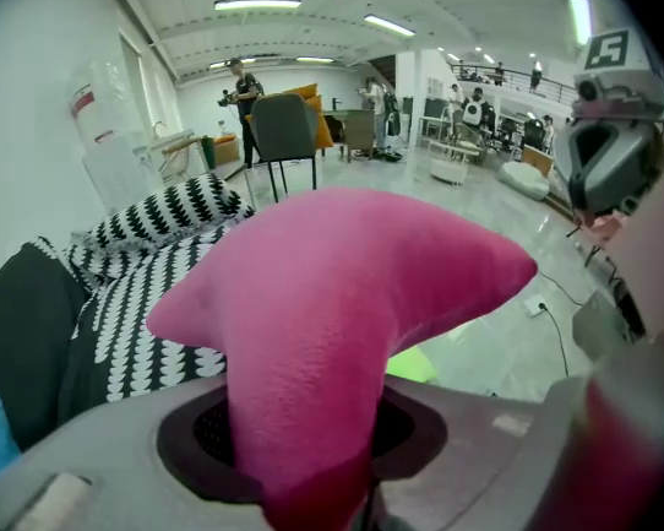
Prompt: Can you tell how far the spot at x=141, y=303 is from the camera (millimeters)? A rough figure will do.
Response: 289

Prompt: Could you estimate how far the spot at x=460, y=374 is from the camera (millimeters)? A rough figure will do.
Response: 501

Prompt: Which is further off, the spot at x=213, y=213 or the spot at x=393, y=155?
Response: spot at x=393, y=155

Prompt: From this vantage point, how far off is the spot at x=276, y=123 (millimeters)? A rough figure will do.
Response: 1023

Prompt: What's the as-the-crow-flies distance from the spot at x=141, y=303 to the spot at x=393, y=155 (millimeters)? A rough figure will do.
Response: 3584

